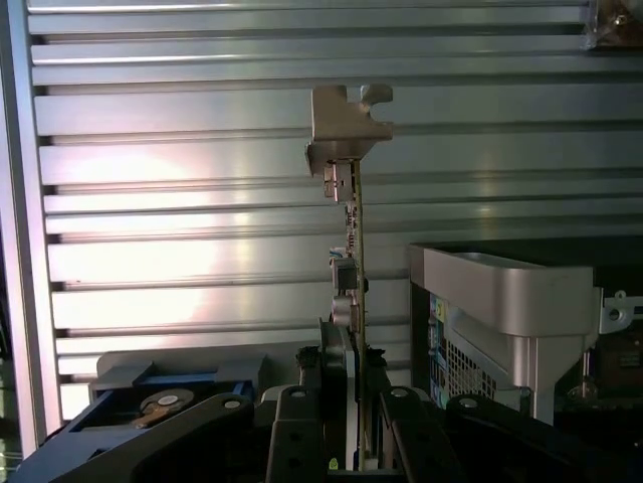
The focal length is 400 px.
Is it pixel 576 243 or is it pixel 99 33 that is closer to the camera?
pixel 576 243

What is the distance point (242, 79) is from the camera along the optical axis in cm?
32.0

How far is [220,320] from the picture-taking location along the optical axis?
1.095 feet

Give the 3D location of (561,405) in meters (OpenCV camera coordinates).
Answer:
(0.199, 0.131, 0.324)

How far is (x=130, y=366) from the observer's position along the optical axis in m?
0.322

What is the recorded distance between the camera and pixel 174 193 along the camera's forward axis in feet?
1.068

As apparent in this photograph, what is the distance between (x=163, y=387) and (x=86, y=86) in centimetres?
25.0

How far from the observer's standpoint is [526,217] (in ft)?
1.090

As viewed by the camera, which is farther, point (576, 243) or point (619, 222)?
point (619, 222)

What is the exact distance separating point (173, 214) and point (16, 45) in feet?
0.600

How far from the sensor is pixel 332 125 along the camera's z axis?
0.127 meters

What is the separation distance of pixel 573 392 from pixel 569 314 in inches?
8.28

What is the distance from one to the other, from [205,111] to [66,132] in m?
0.115

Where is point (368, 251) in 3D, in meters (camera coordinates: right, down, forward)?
(0.040, 0.004, 0.331)

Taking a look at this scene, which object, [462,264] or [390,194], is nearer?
[462,264]

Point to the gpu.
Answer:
(355, 217)

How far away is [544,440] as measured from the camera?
0.281ft

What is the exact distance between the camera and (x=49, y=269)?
1.076 ft
